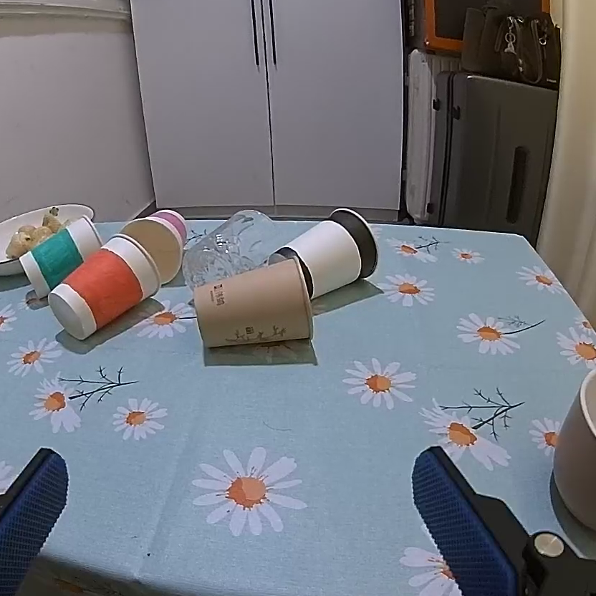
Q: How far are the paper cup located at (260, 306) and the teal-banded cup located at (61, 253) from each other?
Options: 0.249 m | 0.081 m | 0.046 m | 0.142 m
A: 0.249 m
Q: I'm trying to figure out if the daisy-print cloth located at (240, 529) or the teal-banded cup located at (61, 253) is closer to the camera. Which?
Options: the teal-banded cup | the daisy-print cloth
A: the daisy-print cloth
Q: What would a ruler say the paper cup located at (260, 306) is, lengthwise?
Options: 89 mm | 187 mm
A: 89 mm
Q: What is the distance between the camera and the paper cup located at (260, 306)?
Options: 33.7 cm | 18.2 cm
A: 33.7 cm
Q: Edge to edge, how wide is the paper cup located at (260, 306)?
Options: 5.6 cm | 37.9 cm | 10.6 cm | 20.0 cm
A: 5.6 cm
